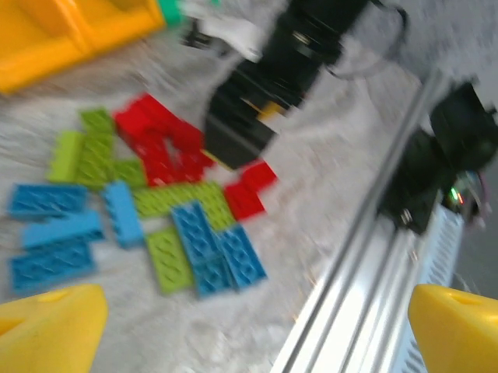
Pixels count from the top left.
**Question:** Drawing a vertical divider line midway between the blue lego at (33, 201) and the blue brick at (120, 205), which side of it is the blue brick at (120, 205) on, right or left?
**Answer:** Right.

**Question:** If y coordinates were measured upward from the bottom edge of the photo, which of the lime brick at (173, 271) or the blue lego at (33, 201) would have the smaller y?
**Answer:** The lime brick.

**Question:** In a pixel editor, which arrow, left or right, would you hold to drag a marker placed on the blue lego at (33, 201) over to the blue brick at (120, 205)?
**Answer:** Right.

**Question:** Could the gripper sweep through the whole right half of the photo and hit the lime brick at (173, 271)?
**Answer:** No.

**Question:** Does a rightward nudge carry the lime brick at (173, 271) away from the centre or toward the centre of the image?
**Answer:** Toward the centre.

